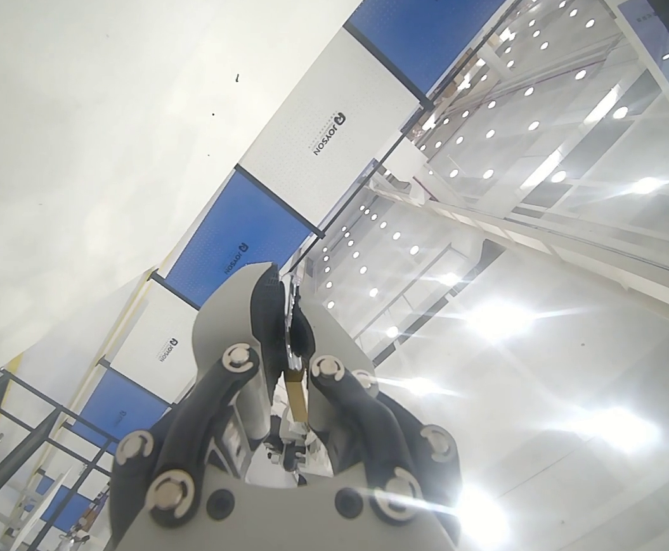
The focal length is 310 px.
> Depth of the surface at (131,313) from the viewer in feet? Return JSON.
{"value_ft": 11.3}
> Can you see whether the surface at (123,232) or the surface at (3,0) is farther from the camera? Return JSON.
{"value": "surface at (123,232)"}
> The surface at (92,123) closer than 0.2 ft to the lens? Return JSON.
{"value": false}
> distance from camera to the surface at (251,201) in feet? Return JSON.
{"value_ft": 10.0}
